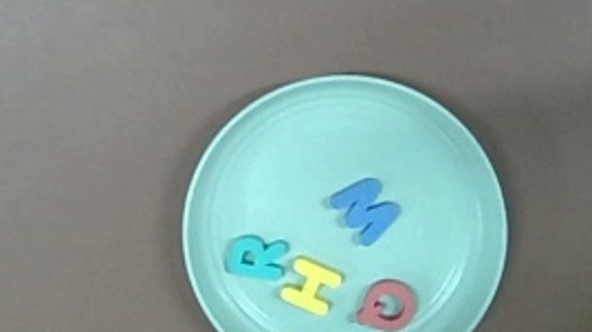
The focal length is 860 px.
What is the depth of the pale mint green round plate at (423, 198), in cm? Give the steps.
Real size ≈ 19.9 cm
Edges: (214, 322), (474, 140)
Size in pixels = √((474 - 214)² + (322 - 140)²) = 317 px
Distance = focal length · real size / size in pixels = 860 · 19.9 / 317 = 54.0 cm
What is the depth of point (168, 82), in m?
0.55
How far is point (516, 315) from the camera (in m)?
0.55
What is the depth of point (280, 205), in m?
0.55
